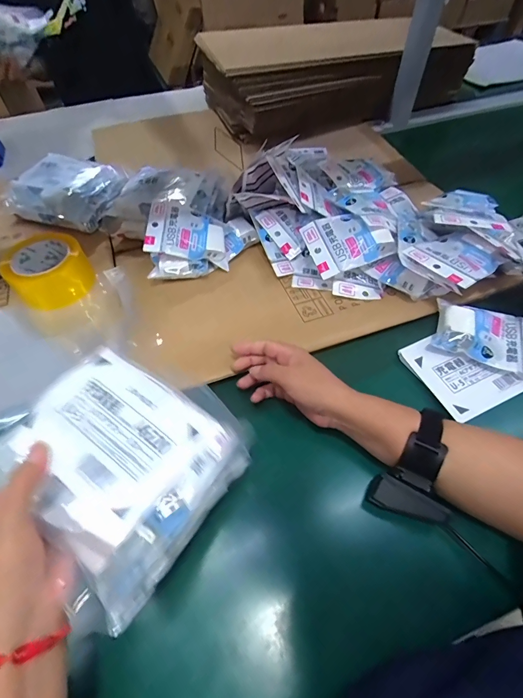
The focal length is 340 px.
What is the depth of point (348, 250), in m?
0.497
